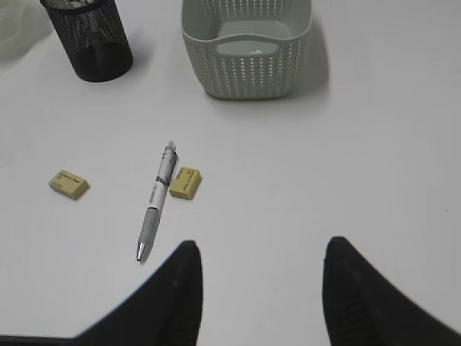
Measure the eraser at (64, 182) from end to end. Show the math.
Actual size ≈ 3.4 cm
Edge pixels: (53, 177), (83, 191)
Size in the image = sqrt((83 - 53)^2 + (191 - 177)^2) = 33 px
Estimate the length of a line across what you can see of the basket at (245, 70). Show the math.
Actual size ≈ 12.9 cm
Edge pixels: (187, 49), (305, 49)
Size in the image = 305 - 187 = 118 px
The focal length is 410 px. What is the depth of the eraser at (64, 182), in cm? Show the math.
Distance = focal length * actual size / size in the image = 410 * 3.4 / 33 = 42.2 cm
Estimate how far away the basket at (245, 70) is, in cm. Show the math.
Distance = focal length * actual size / size in the image = 410 * 12.9 / 118 = 44.8 cm
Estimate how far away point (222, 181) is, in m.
0.423
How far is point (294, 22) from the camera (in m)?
0.573
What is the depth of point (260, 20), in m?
0.597
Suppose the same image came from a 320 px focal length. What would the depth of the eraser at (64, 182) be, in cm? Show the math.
Distance = focal length * actual size / size in the image = 320 * 3.4 / 33 = 33.0 cm
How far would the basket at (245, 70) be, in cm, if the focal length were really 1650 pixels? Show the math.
Distance = focal length * actual size / size in the image = 1650 * 12.9 / 118 = 180.4 cm
